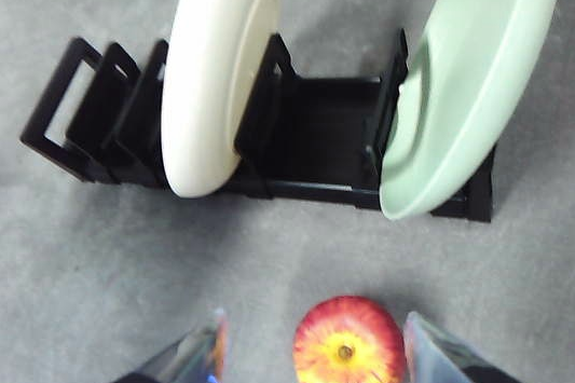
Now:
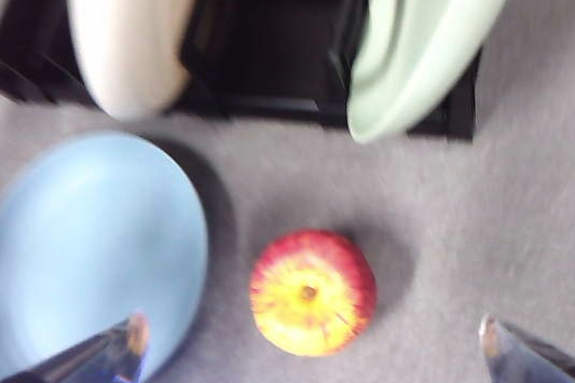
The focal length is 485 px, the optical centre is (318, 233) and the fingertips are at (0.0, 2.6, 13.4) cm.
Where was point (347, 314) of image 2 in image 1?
[381, 373]
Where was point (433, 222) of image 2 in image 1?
[457, 293]
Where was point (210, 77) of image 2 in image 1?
[259, 162]
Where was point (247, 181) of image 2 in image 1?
[287, 253]
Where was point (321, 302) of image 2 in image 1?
[357, 361]
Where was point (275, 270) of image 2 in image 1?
[316, 330]
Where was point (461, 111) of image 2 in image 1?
[479, 195]
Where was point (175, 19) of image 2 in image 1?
[235, 117]
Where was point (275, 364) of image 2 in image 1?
out of view
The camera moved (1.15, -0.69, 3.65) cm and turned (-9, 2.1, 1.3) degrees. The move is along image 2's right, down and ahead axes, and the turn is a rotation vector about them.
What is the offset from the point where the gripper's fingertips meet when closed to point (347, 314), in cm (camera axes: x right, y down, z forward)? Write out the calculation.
In image 1: (381, 373)
Lens distortion: small
Without the rotation = (381, 373) rotated by (9, -2.1, -1.3) degrees = (363, 292)
Shift in y = 292 - 314 = -22 px
Pixels from centre = 292 - 233 = 59 px
Depth = (focal length * move down - pixels from centre * move ahead) / shift = (485 * (-0.69) - 59 * 3.65) / (-22) = (-334.65 - 215.35) / (-22) = -550 / (-22) = 25.0 cm
Right of the camera = (x - centre x) * depth / focal length = (347 - 318) * 25.0 / 485 = 1.5 cm
Down from the camera = (y - centre y) * depth / focal length = (314 - 233) * 25.0 / 485 = 4.2 cm
From the fingertips = (right, down, depth) - fingertips = (1.5, 4.2, 25.0) - (0.0, 2.6, 13.4) = (1.5, 1.6, 11.6) cm
Is that point where the fingertips would close? no
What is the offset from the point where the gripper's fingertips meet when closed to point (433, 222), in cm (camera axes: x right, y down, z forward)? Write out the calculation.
In image 1: (457, 293)
Lens distortion: small
Without the rotation = (457, 293) rotated by (9, -2.1, -1.3) degrees = (438, 213)
Shift in y = 213 - 222 = -9 px, too small to triangulate
Depth by eye: about 30.4 cm
Right of the camera = (x - centre x) * depth / focal length = (433 - 318) * 30.4 / 485 = 7.2 cm
Down from the camera = (y - centre y) * depth / focal length = (222 - 233) * 30.4 / 485 = -0.7 cm
From the fingertips = (right, down, depth) - fingertips = (7.2, -0.7, 30.4) - (0.0, 2.6, 13.4) = (7.2, -3.3, 17.0) cm
Is that point where the fingertips would close? no
